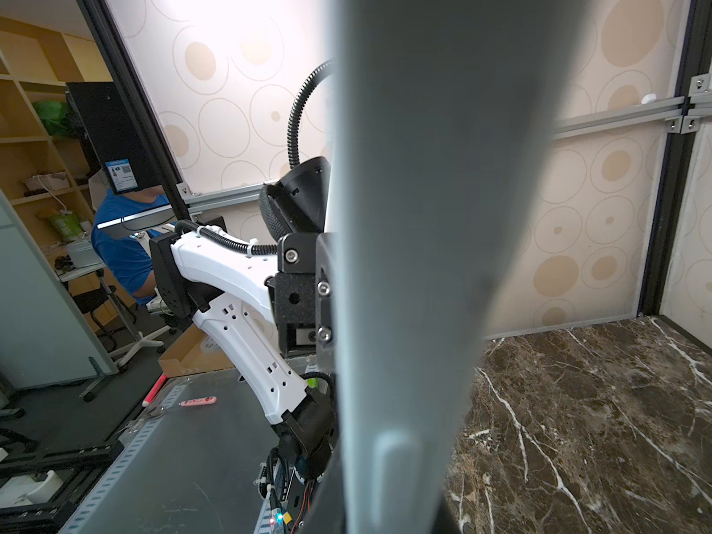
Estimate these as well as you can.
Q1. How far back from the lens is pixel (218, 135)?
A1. approximately 25.1 inches

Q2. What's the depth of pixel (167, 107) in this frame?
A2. approximately 24.6 inches

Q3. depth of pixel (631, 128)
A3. approximately 21.8 inches

